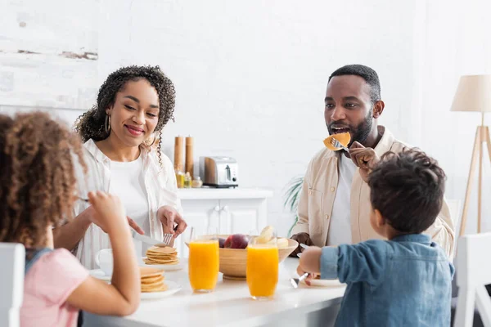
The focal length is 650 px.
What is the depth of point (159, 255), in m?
2.039
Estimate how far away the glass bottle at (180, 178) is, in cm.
393.8
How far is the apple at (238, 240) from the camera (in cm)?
183.7
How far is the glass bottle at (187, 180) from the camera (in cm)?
395.7
